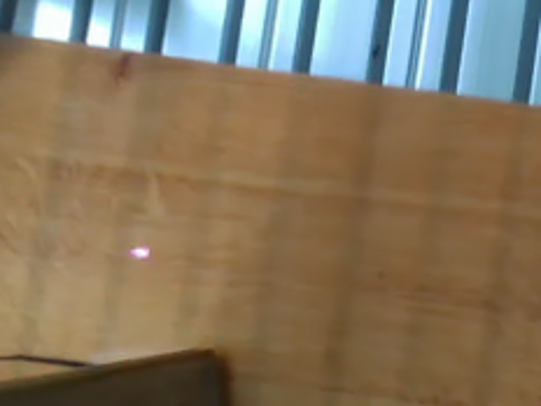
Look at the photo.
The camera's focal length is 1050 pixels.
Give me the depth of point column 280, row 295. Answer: 559 mm.
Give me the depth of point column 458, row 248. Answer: 547 mm.
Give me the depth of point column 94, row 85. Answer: 582 mm.
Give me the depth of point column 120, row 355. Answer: 569 mm.
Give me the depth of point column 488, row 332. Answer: 541 mm.
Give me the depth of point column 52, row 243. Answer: 579 mm.
